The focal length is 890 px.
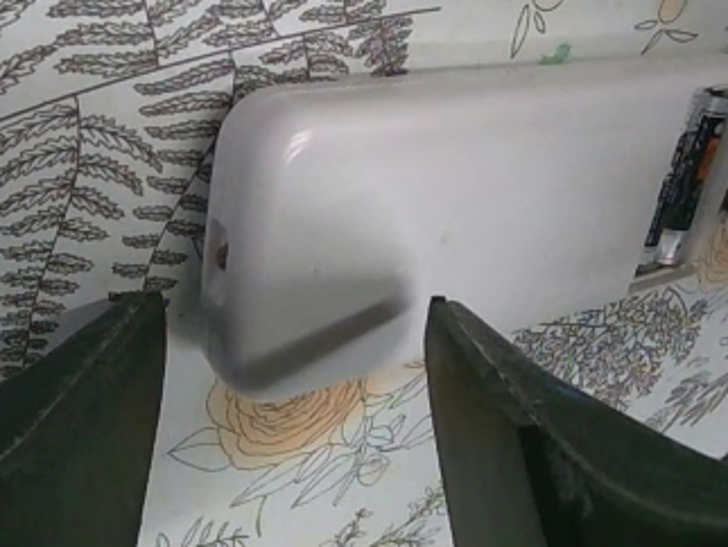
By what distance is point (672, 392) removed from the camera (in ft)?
0.925

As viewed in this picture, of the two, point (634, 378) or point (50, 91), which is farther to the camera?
point (634, 378)

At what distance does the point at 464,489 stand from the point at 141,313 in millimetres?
54

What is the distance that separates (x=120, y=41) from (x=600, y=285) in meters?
0.116

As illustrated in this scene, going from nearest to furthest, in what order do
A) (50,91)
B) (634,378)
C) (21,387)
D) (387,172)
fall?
(21,387) → (50,91) → (387,172) → (634,378)

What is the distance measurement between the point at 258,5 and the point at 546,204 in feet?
0.221

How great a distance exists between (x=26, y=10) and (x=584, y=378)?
0.595 feet

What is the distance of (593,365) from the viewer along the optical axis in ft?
0.807

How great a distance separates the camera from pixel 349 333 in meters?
0.153

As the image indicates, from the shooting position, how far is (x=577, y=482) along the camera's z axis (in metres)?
0.076

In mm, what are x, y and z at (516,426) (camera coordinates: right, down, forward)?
(15, 15, 91)

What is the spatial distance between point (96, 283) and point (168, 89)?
3.4 centimetres

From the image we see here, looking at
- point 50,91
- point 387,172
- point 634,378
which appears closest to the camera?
point 50,91

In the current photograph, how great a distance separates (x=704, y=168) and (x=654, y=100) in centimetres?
3.6

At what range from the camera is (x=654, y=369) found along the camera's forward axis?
26.8cm

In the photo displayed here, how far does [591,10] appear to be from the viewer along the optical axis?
176 mm

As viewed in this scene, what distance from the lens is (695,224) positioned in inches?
8.36

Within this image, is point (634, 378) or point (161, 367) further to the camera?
point (634, 378)

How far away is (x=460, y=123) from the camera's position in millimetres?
145

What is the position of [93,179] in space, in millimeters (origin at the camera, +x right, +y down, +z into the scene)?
(-41, -14, 131)

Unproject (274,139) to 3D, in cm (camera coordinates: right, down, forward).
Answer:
(-1.3, -2.0, 12.7)

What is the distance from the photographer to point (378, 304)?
154mm
